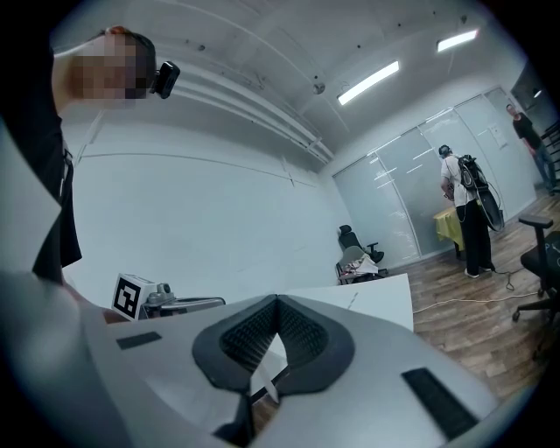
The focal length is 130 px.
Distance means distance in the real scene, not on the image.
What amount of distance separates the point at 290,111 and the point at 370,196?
2.115m

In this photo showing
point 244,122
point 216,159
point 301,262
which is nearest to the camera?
point 216,159

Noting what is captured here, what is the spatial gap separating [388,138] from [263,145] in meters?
2.364

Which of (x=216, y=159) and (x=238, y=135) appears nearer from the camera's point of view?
(x=216, y=159)

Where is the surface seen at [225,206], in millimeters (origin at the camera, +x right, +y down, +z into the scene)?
(-473, -165, 1076)

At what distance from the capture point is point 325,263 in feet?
5.855

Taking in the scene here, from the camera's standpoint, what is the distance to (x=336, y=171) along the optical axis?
2.641m

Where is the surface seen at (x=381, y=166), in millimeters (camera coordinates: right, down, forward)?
(1917, -1121, 2046)

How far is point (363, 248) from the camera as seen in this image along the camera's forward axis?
229.9 centimetres

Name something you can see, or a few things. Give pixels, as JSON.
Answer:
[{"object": "straw", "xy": [354, 298]}]

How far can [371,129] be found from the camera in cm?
202.3

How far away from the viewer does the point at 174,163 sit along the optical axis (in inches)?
34.10

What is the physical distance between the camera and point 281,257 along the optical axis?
1.291m

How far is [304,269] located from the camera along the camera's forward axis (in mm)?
1453

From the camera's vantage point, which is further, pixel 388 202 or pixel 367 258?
pixel 388 202

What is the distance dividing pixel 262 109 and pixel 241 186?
3.313ft

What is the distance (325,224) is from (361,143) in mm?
1883

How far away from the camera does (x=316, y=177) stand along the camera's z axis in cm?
274.8
